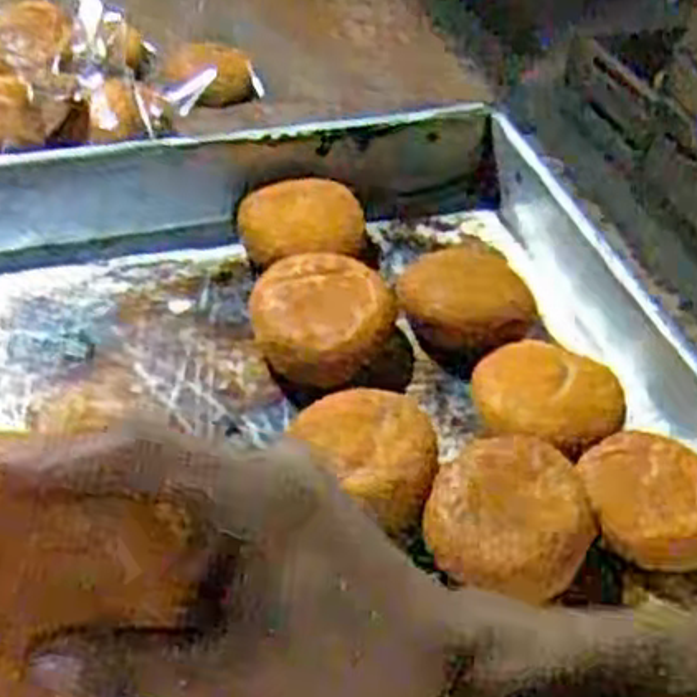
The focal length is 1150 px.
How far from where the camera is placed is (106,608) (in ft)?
1.029

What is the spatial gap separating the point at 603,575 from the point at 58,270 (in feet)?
1.223

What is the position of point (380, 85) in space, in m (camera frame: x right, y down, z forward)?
(0.036, -0.296, 1.270)

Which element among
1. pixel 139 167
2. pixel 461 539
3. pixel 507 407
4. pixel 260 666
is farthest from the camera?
pixel 139 167

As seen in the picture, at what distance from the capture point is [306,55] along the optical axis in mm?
1229

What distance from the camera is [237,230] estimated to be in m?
0.760

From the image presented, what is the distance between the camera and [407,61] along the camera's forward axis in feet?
4.168

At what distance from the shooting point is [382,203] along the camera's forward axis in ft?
2.552

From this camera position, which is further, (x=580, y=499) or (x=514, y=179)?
(x=514, y=179)

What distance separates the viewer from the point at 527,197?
0.765 metres

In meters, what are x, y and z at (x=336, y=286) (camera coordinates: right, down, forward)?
(-0.007, -0.037, 0.684)

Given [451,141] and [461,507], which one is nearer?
[461,507]

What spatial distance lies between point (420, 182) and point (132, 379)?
244mm

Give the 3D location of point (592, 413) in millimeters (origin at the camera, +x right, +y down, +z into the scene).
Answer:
(131, 35, 629)

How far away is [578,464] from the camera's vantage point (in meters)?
0.599

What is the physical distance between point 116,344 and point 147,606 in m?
0.385

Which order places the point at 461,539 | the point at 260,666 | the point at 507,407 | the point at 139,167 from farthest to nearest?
the point at 139,167
the point at 507,407
the point at 461,539
the point at 260,666

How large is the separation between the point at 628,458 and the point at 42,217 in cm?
38.8

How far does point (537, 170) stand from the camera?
760 millimetres

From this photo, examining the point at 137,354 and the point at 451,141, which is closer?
the point at 137,354

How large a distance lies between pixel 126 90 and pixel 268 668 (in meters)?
0.818

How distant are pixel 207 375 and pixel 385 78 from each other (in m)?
0.679

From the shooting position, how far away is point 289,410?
2.144 feet
